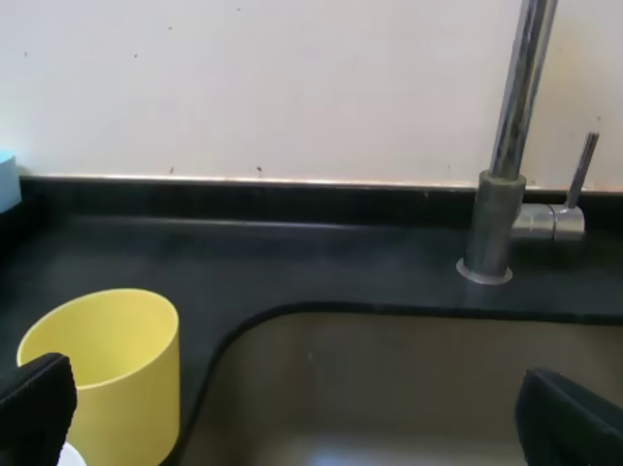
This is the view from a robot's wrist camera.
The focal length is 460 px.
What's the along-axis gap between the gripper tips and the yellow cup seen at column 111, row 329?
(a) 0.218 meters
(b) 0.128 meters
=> (b)
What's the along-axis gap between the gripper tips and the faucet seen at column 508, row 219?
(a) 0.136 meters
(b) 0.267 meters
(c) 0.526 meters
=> (b)
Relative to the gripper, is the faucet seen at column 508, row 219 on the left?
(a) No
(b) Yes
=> (a)
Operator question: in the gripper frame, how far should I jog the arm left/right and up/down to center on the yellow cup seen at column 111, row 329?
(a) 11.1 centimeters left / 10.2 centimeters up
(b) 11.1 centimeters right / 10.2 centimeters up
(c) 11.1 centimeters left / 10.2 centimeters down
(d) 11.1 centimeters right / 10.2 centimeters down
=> (c)
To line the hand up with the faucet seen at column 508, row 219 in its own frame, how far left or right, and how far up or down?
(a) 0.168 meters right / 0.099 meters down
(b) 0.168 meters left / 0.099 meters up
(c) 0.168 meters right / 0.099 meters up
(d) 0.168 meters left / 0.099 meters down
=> (a)
